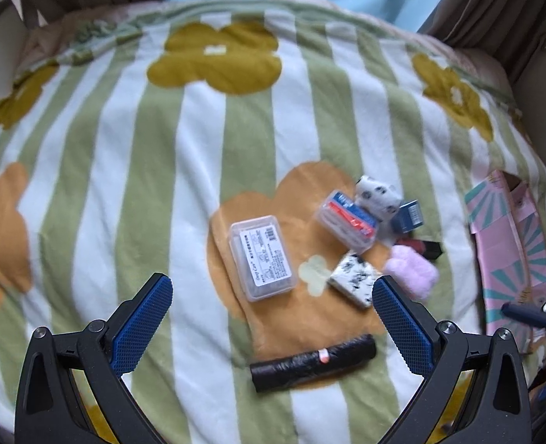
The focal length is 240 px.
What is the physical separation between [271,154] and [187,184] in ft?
0.387

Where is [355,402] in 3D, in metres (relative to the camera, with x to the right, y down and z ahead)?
(0.100, 0.223, 0.217)

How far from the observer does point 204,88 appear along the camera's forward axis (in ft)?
1.044

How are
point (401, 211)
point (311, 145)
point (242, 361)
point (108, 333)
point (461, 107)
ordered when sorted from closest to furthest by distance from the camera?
point (108, 333) < point (242, 361) < point (401, 211) < point (311, 145) < point (461, 107)

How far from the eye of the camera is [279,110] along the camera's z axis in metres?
0.329

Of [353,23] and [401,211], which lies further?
[353,23]

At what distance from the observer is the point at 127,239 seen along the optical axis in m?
0.249

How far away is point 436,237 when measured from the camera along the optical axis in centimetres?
31.8

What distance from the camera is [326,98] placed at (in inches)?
13.51

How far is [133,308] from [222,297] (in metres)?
0.178

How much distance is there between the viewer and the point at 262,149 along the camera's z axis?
314 mm

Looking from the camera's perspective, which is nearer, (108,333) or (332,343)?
(108,333)

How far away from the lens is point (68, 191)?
25.0 centimetres

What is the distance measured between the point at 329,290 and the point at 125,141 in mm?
342

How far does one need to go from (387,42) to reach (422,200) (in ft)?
1.396

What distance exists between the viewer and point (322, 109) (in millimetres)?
341

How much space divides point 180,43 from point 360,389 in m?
0.673

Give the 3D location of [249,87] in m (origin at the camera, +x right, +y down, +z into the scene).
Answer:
(-0.037, -0.209, 0.329)

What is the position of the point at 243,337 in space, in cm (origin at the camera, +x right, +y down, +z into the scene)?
(-3.2, 12.9, 24.2)

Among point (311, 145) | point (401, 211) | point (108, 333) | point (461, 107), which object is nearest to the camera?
point (108, 333)

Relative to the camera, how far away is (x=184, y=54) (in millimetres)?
350

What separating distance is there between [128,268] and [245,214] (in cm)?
15.8

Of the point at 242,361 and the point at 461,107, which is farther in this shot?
the point at 461,107
